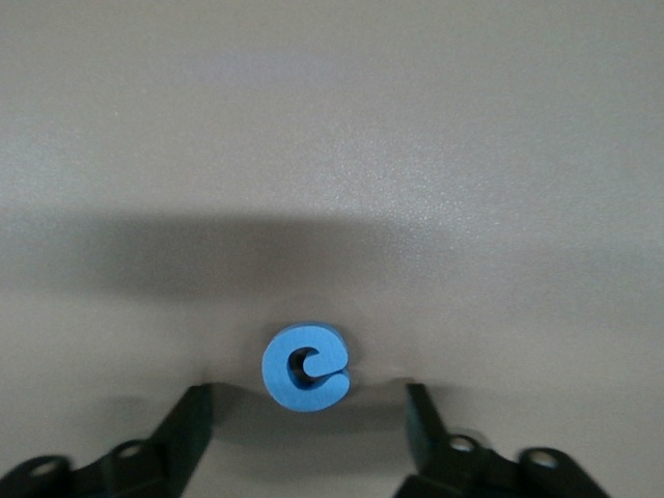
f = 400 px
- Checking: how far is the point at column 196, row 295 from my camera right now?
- approximately 14.6cm
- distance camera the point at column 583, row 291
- approximately 15.2cm
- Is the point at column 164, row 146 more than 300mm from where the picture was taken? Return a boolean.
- false
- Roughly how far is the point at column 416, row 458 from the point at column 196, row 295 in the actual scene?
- approximately 9.5cm
